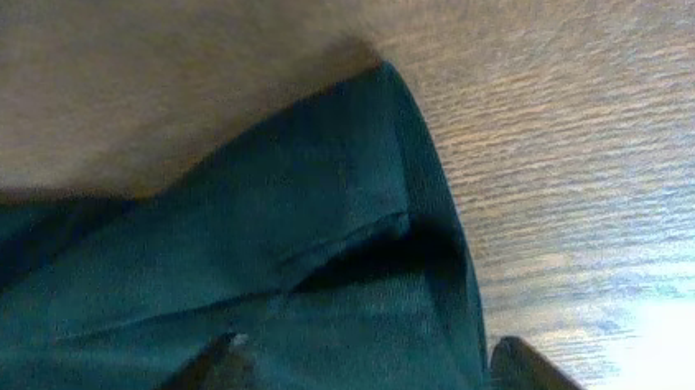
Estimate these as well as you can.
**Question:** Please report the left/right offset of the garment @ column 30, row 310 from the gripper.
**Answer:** left 121 millimetres

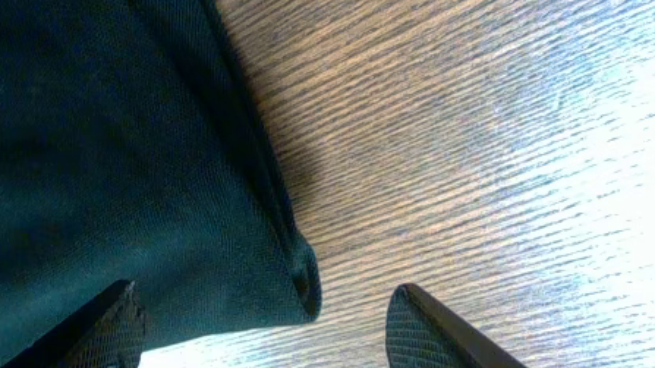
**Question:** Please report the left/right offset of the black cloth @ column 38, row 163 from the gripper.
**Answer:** left 71 millimetres

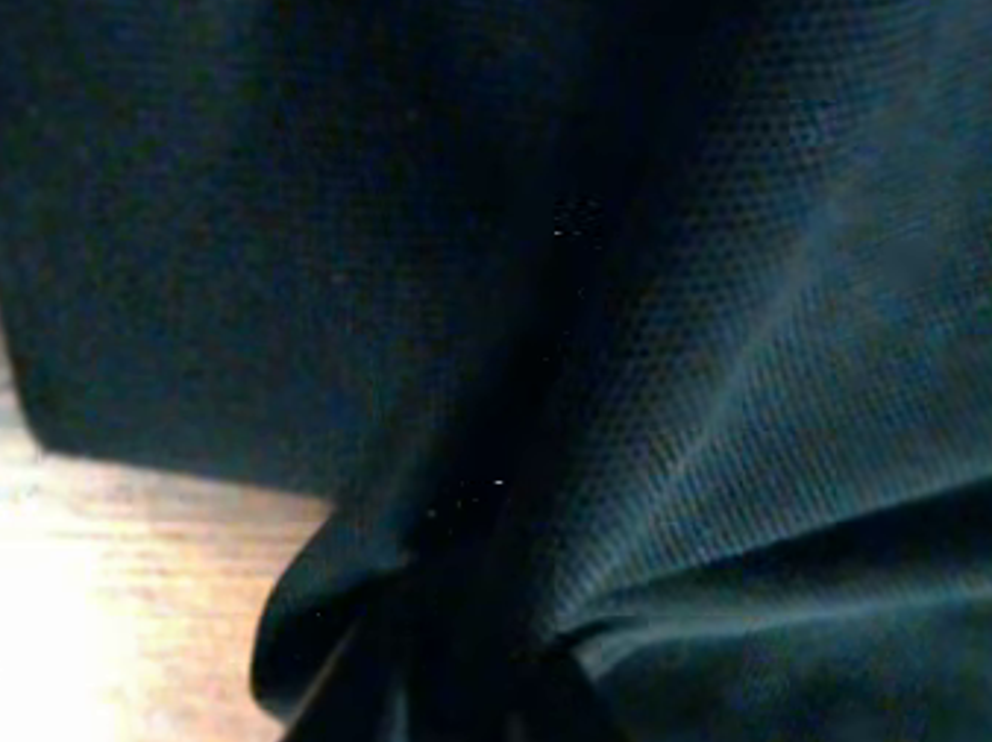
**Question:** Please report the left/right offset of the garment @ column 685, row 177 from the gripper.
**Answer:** right 21 millimetres

